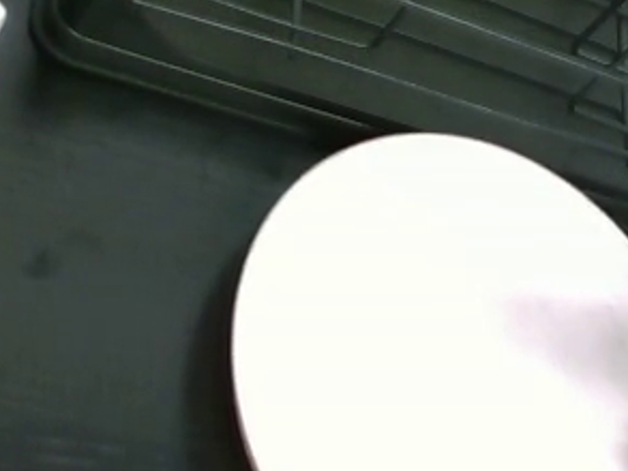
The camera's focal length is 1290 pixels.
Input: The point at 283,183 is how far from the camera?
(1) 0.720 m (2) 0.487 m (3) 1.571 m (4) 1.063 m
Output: 2
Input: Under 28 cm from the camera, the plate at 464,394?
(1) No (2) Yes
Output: 1
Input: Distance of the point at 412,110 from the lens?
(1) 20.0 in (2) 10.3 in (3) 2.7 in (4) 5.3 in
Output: 1
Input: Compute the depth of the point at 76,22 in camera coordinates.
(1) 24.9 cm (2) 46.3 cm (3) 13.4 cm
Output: 2
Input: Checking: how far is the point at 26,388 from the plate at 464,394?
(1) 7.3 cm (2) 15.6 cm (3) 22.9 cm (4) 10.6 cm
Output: 2
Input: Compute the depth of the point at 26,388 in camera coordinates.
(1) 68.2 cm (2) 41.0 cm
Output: 2
